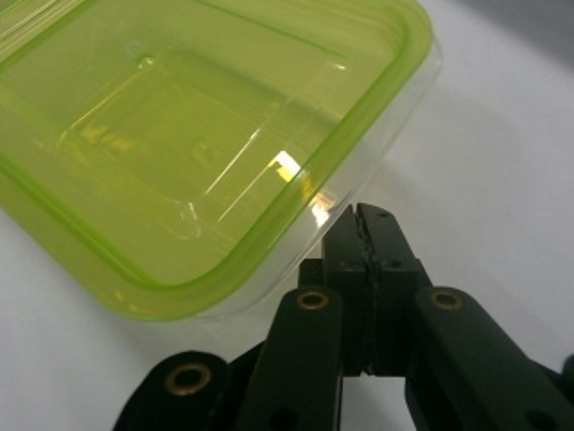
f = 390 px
Question: What depth does the camera see the spot at [191, 209] at?
Answer: 15.6 cm

Question: If I'm looking through this camera, how far away is the spot at [424, 184]?
Answer: 14.7 cm

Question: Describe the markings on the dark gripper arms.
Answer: The dark arms have round, brass-coloured rings on them.

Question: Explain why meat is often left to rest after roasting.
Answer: Resting lets the juices settle and redistribute, so less liquid runs out when the meat is cut.

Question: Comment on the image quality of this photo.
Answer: The photo is somewhat soft and grainy, with fairly dim lighting.

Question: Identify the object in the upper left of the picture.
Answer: It is a clear plastic container with a translucent lime-green lid.

